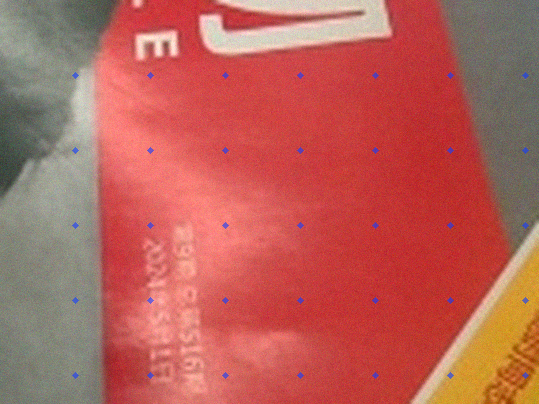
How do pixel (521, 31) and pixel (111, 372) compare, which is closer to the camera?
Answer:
pixel (111, 372)
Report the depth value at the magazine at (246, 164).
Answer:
0.097 m
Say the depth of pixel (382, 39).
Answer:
0.105 m
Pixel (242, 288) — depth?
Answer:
0.093 m
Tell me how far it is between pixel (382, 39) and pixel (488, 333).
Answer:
0.039 m
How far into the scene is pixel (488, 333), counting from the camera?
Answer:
0.089 m
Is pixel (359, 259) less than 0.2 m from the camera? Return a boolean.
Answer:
true
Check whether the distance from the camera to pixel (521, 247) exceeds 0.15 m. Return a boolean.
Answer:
false
